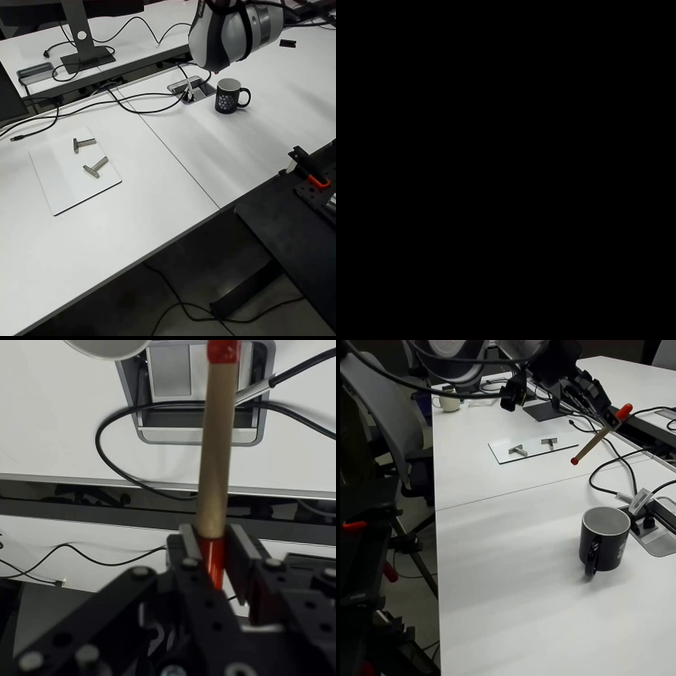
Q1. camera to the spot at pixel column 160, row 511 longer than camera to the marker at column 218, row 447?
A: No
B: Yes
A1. B

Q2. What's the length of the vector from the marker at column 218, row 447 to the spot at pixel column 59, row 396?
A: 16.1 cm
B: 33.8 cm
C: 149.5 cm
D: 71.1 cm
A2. B

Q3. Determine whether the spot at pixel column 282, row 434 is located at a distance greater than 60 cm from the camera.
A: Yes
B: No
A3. B

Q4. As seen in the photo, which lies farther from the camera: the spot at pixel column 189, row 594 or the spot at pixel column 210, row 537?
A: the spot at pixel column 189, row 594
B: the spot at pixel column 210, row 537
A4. B

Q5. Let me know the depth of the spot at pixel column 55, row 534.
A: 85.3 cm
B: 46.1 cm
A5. A

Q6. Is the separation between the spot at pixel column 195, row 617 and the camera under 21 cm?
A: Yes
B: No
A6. A

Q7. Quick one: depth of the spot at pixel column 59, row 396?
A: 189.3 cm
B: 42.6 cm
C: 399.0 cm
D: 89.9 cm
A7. B

